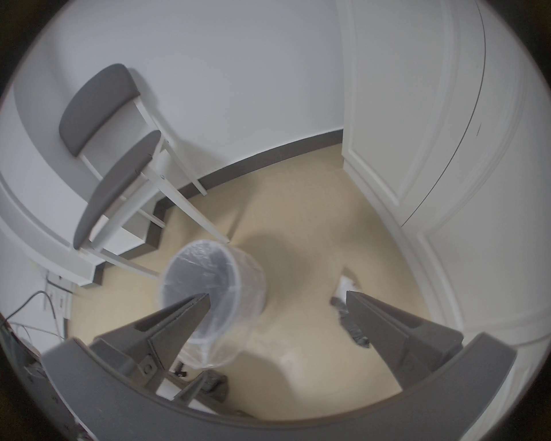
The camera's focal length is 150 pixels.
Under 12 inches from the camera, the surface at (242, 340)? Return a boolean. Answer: False
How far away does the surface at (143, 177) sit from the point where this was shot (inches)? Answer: Roughly 10.8 inches
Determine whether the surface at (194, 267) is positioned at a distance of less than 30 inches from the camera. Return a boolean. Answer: True
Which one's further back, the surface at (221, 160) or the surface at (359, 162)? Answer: The surface at (221, 160)
